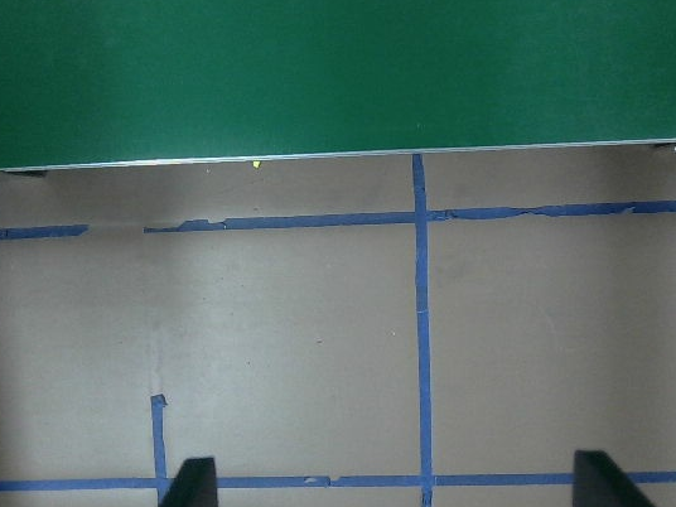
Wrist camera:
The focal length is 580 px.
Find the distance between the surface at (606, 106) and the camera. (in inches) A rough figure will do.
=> 17 inches
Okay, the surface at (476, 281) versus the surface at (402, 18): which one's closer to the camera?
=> the surface at (402, 18)
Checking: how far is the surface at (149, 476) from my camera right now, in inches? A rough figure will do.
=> 22 inches
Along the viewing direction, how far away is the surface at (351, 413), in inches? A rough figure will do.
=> 21 inches
